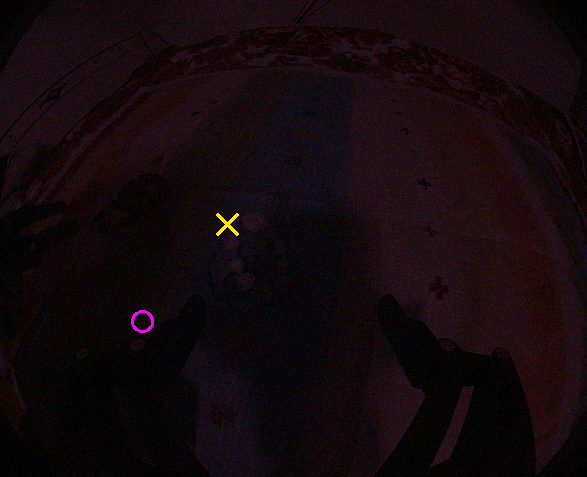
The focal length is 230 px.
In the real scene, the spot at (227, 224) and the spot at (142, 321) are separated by eleven centimetres, point to point.
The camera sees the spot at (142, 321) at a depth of fourteen centimetres.
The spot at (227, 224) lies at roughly nineteen centimetres from the camera.
